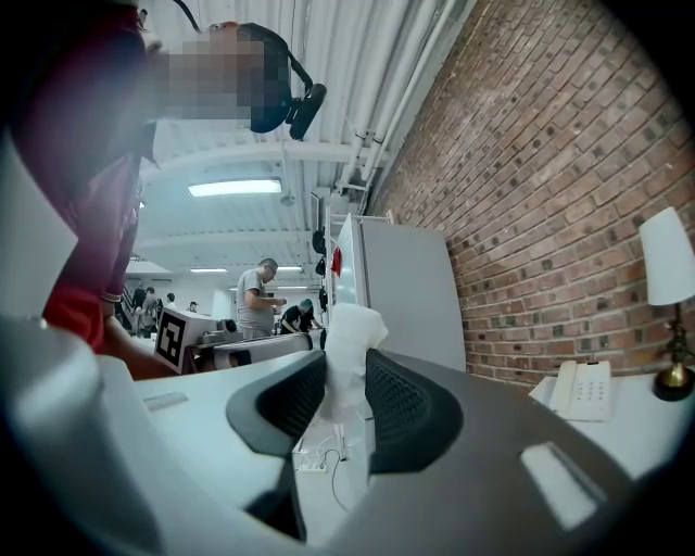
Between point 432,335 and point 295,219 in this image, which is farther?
point 295,219

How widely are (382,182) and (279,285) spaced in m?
3.585

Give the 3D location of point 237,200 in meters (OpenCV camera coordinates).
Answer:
(-1.755, -1.178, 2.216)

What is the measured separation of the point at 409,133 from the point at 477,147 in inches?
31.88

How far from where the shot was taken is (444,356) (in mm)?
630

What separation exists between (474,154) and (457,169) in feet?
0.437

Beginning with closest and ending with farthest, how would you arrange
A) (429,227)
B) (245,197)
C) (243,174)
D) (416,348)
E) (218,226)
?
1. (416,348)
2. (429,227)
3. (243,174)
4. (245,197)
5. (218,226)

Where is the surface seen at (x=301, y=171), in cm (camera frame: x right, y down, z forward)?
(-59.3, -134.2, 189.8)

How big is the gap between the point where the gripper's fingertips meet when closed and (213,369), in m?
0.152

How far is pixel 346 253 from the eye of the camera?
0.747 m

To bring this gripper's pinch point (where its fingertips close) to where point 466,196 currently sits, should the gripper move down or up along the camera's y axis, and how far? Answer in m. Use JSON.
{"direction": "up", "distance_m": 0.463}

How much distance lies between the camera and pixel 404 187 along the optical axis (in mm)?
1313

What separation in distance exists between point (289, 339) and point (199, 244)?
447.7cm

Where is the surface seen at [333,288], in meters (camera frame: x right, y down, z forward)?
(-0.089, 0.101, 1.127)

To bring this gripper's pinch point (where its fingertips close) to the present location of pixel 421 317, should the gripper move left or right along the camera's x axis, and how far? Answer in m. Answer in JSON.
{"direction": "right", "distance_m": 0.331}

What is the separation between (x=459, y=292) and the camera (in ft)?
2.605

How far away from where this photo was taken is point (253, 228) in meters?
3.016

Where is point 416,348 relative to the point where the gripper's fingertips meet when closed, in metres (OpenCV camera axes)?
(0.295, 0.255, 0.509)

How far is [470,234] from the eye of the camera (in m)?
0.710

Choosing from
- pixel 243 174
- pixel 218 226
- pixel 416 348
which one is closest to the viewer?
pixel 416 348

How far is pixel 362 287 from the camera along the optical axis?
0.630 metres

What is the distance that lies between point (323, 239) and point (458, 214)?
3.157 feet

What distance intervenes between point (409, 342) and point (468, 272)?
0.487 m

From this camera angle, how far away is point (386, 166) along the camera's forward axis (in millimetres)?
1646

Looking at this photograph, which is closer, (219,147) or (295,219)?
(219,147)

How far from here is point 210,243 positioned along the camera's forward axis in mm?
3058

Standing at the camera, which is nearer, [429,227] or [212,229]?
[429,227]
